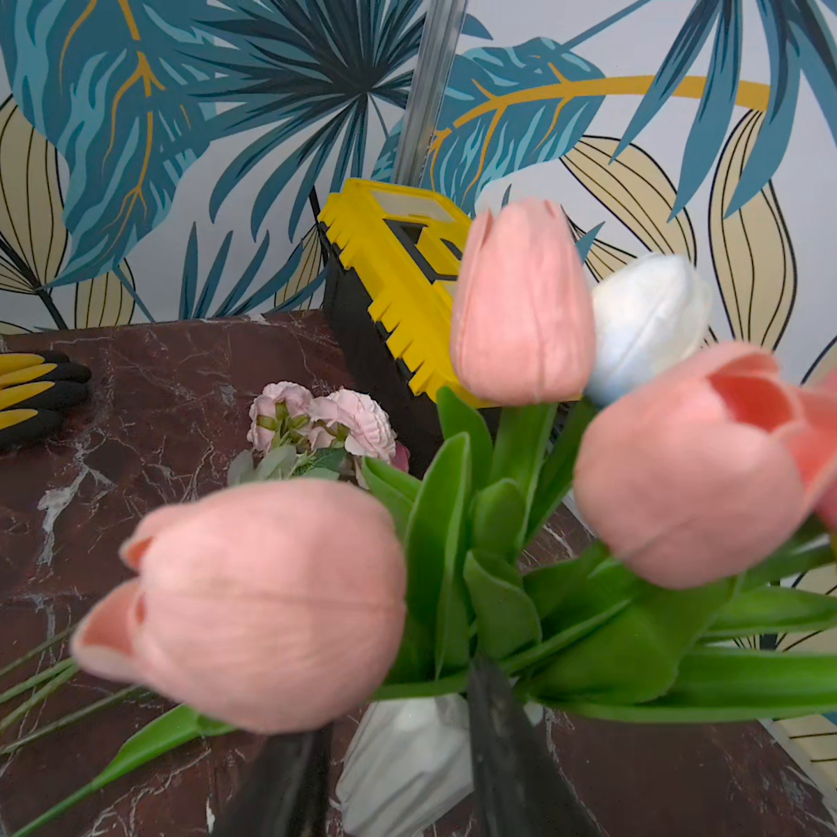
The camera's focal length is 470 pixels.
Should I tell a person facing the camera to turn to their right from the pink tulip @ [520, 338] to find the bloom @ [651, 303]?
No
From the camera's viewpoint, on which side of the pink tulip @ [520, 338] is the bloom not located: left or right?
Left
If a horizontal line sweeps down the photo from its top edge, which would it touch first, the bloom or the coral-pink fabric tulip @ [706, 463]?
The bloom
